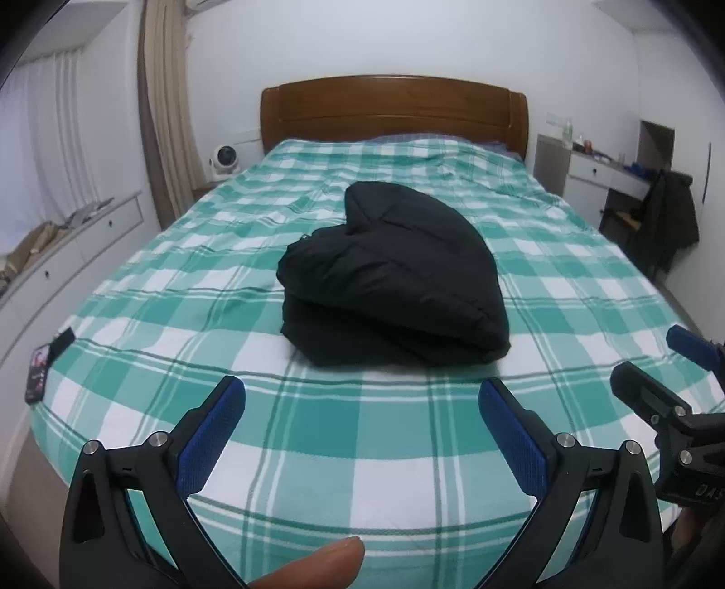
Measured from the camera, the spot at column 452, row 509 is 8 inches away.
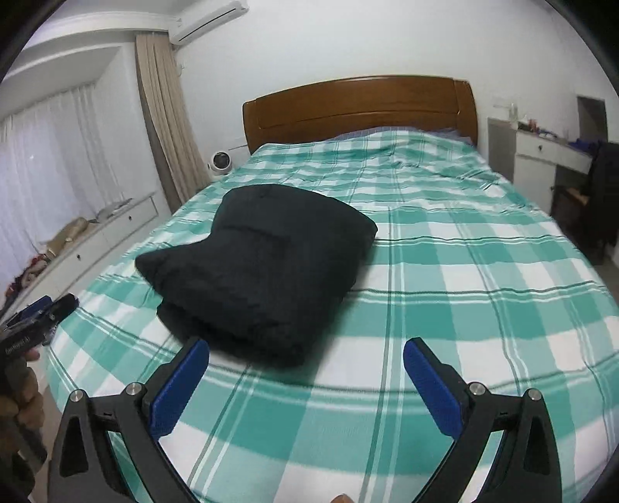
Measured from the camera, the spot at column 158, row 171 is 75 inches away.
